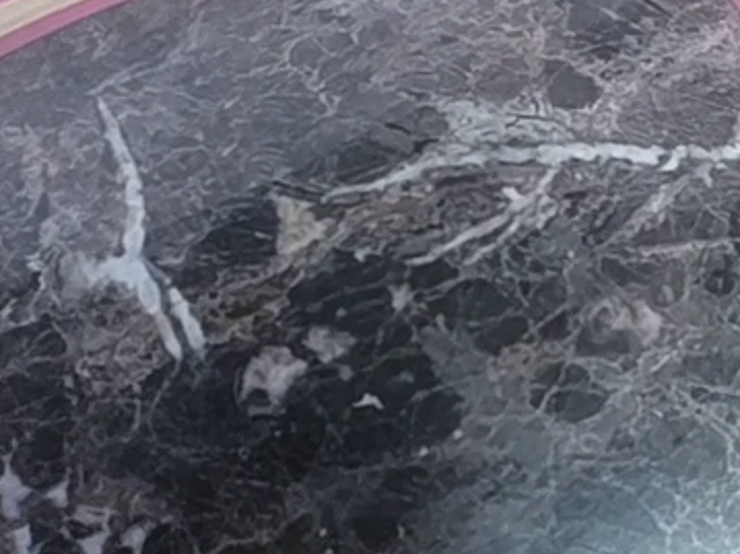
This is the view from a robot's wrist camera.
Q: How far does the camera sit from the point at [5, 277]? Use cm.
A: I'd estimate 15.4 cm.
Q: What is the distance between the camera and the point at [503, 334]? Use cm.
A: The depth is 16.4 cm.
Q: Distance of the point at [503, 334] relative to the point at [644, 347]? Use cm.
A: Around 3.8 cm.
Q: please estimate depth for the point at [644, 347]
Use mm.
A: Its depth is about 168 mm.
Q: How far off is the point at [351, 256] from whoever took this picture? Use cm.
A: About 16.5 cm from the camera.
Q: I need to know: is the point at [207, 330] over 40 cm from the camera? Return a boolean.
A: False
